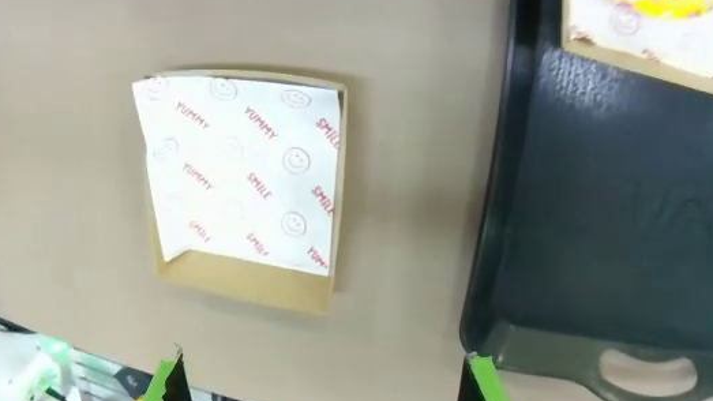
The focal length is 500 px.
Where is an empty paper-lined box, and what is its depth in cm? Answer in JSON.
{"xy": [243, 187], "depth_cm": 32.7}
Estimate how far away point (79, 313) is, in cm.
42.7
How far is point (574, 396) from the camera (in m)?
0.314
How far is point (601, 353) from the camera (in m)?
0.287
